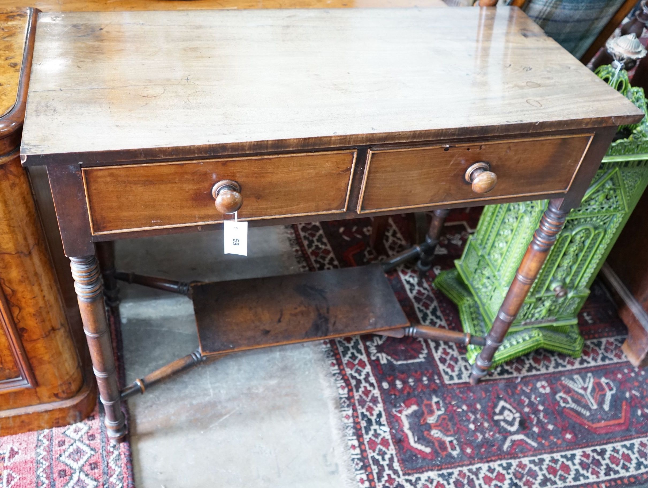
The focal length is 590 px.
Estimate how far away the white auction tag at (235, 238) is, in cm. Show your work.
Edge pixels: (235, 221), (235, 254)
Actual size ≈ 6.4 cm
Size in pixels = 254 − 221 = 33 px
Distance = focal length × actual size ÷ size in pixels = 590 × 6.4 ÷ 33 = 114.4 cm
